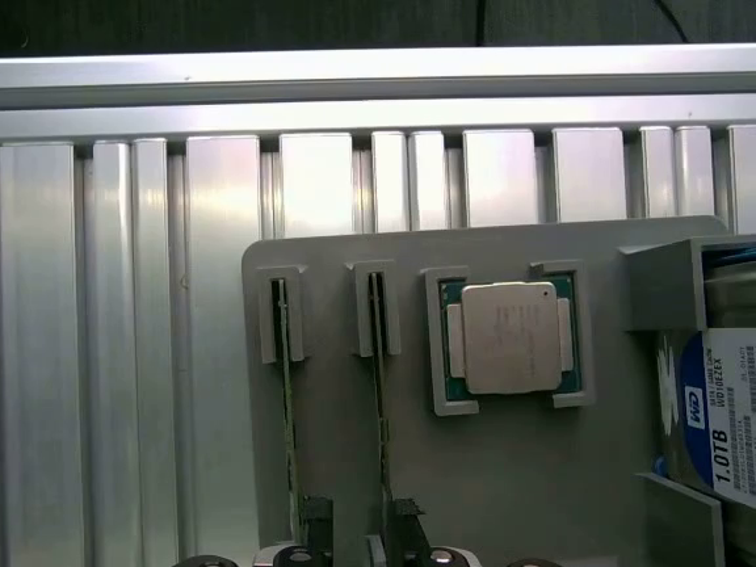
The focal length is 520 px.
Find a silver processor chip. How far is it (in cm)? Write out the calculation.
Location: (509, 318)
Opposite edges: (508, 282), (514, 392)
Size in pixels = sqrt((514 - 508)^2 + (392 - 282)^2) = 110 px
True size: about 4.3 cm
Distance from the camera = focal length * true size / size in pixels = 520 * 4.3 / 110 = 20.3 cm
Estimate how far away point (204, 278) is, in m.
0.220
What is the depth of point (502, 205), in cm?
22.4
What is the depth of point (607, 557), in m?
0.214
